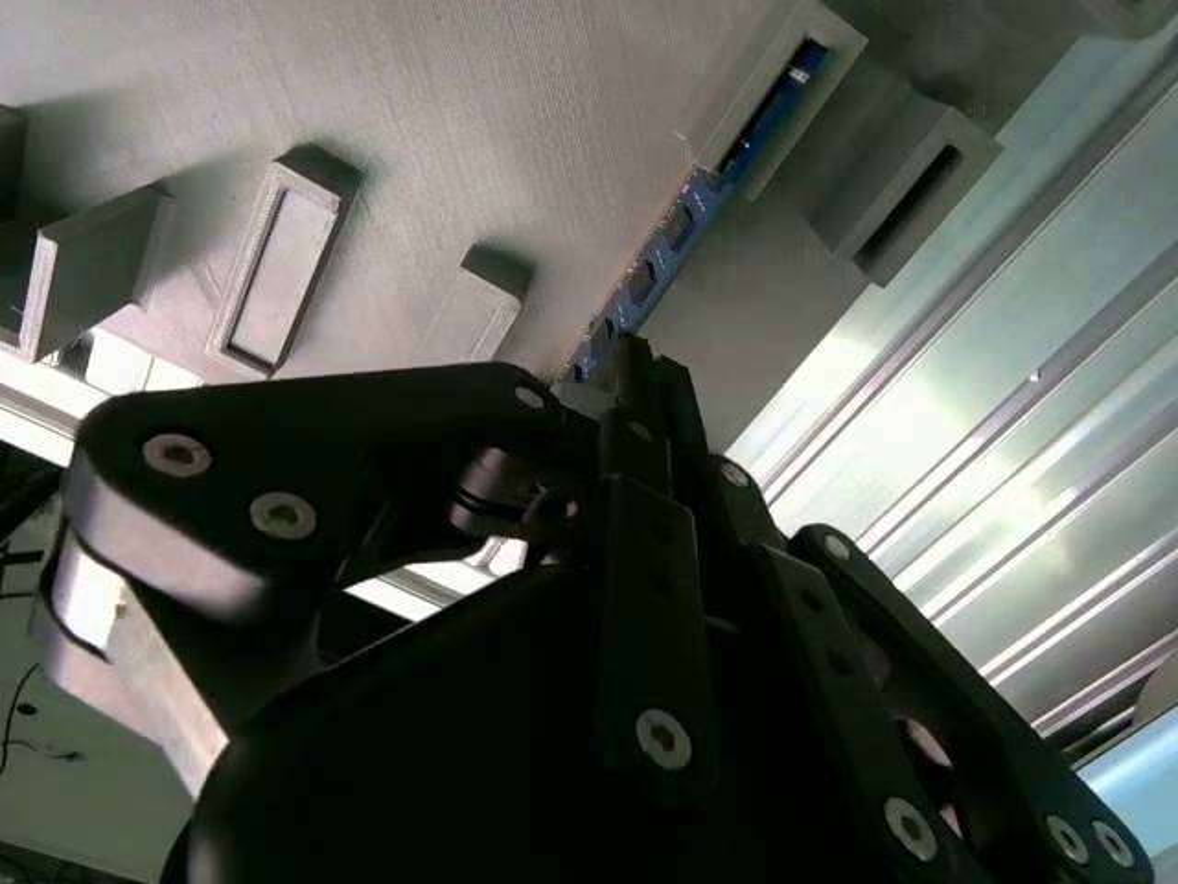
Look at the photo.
Q: The grey holder block at [308, 188]: how long? Round it. Say it as you would aloud.
A: six centimetres
